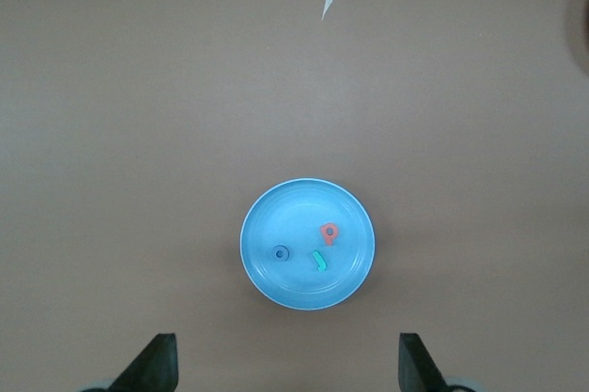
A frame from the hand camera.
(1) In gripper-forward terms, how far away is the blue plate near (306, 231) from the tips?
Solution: 403 millimetres
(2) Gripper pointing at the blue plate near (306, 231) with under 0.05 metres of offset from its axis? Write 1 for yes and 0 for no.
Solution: 1
